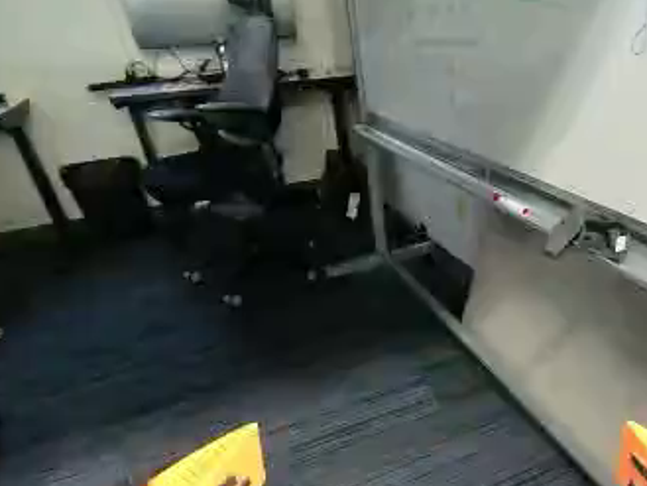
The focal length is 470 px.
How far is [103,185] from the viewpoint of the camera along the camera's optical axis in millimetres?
2983

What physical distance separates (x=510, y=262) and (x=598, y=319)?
15.63 inches

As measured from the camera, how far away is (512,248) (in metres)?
1.33

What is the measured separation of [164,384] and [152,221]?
1.76 metres

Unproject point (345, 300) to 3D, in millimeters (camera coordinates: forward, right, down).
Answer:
(2043, 90, 246)

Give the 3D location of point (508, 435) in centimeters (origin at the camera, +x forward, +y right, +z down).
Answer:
(118.3, 51.0, 53.9)

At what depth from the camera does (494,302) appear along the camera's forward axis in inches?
57.57

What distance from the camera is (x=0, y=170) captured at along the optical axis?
3.10 m

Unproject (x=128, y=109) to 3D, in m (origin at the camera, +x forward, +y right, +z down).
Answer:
(3.063, -1.035, -0.704)

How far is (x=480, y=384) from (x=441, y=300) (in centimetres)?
50.1

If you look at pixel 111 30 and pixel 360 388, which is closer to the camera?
pixel 360 388

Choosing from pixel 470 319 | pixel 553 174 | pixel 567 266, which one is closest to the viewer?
pixel 553 174

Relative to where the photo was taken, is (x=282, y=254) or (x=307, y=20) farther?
(x=307, y=20)

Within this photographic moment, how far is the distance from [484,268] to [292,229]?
4.991 feet

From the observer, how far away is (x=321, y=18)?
3.21m

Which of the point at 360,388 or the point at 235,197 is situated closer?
the point at 360,388

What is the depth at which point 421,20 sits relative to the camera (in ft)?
4.34

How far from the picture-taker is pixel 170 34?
2.94 metres

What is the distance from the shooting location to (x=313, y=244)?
2.62 m

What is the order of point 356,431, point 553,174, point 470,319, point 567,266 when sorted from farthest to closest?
1. point 470,319
2. point 356,431
3. point 567,266
4. point 553,174

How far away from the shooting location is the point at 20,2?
2.85m

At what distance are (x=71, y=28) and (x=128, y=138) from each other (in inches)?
22.11

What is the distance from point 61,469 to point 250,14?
5.876 feet
